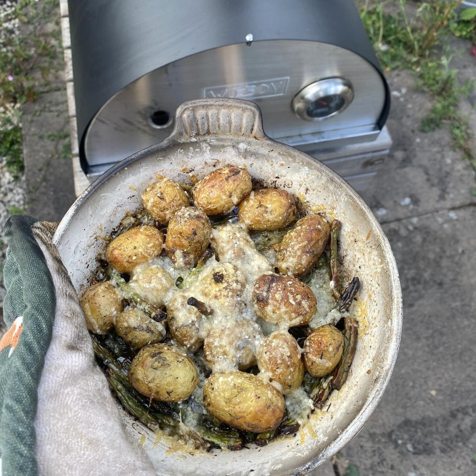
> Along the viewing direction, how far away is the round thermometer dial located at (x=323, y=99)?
69.8 cm
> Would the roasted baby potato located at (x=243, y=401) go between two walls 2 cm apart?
no
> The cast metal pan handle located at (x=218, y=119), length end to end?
7.2 cm
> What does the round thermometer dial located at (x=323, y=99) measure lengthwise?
6.3 cm
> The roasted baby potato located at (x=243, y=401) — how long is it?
6.3 cm
